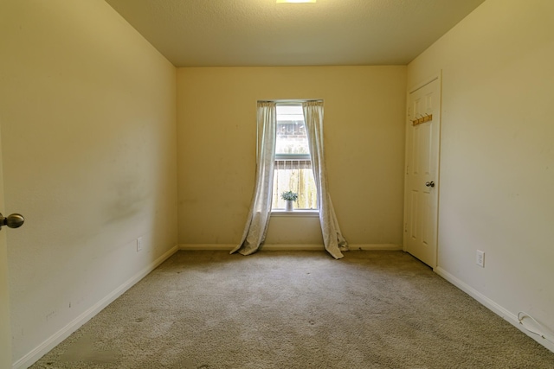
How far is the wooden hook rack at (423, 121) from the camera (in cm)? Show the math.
Opposite edges: (411, 123), (432, 116)
Actual size ≈ 24.9 cm
Apparent size = √((432 - 411)² + (123 - 116)²) = 22 px
Focal length ≈ 250 px
Depth = focal length × actual size / apparent size = 250 × 24.9 / 22 = 283.0 cm
